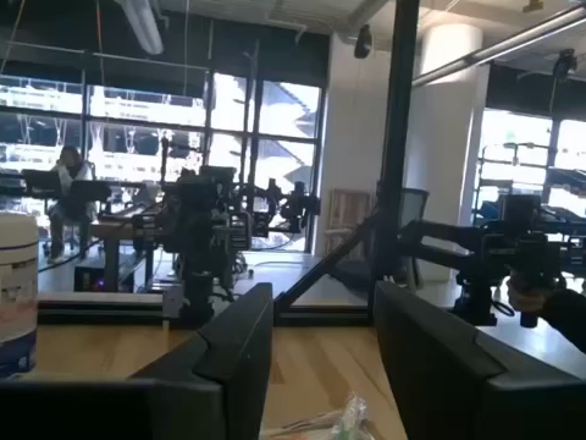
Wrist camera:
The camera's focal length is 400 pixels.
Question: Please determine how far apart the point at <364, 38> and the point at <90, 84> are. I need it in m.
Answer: 3.044

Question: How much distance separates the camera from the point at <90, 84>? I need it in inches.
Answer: 170.6

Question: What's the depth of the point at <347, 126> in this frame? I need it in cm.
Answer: 466.7

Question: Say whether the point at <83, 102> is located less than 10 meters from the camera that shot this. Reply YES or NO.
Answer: YES.

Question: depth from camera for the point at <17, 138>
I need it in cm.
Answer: 422.1

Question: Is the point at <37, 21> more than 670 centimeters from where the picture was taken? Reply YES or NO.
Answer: NO.

